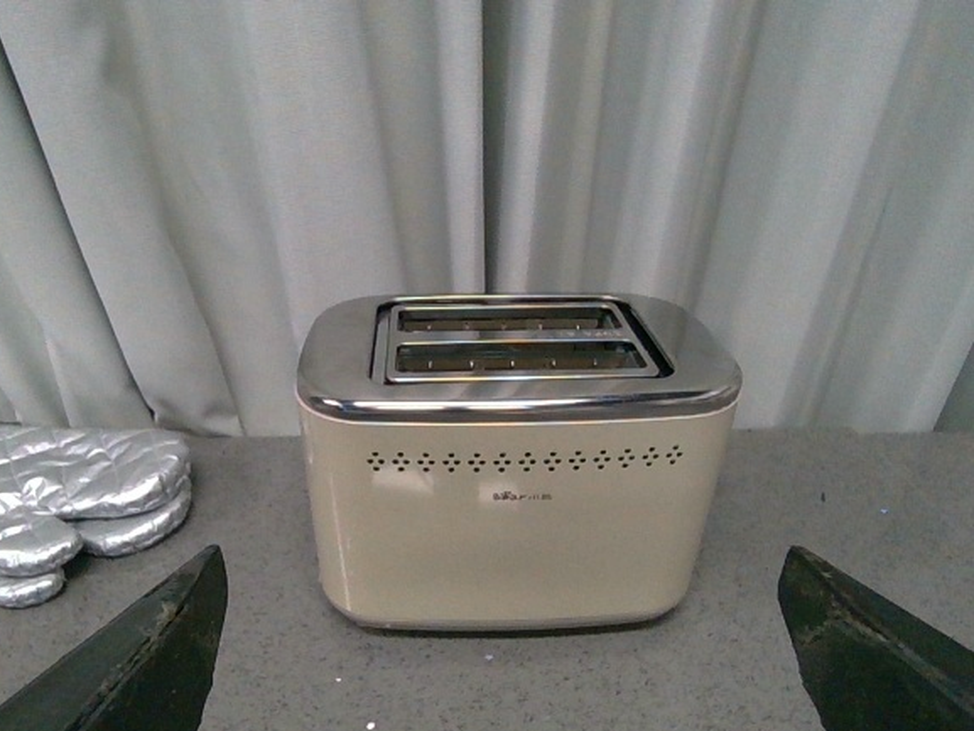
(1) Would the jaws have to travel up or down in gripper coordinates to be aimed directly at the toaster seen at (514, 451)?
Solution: down
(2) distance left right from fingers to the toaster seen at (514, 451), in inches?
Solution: right: 1.3
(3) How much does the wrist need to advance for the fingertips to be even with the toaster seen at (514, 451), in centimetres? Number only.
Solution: 21.7
